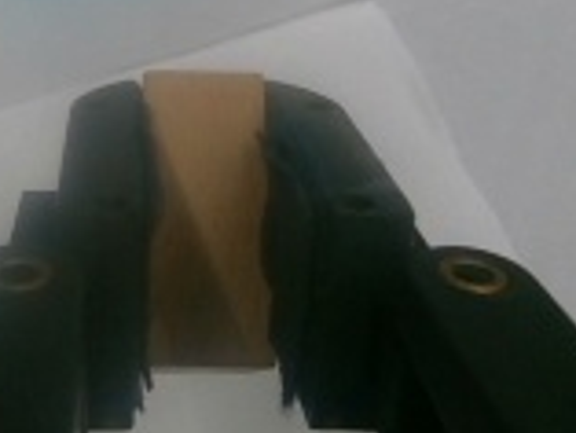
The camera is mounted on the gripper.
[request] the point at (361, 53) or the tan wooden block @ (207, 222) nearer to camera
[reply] The tan wooden block @ (207, 222)
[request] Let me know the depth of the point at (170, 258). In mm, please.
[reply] 96 millimeters
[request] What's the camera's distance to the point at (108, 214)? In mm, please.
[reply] 77 millimeters
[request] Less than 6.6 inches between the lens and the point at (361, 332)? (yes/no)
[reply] Yes
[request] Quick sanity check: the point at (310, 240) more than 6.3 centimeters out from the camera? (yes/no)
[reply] Yes
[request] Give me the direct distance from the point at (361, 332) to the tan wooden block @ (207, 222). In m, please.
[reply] 0.024 meters
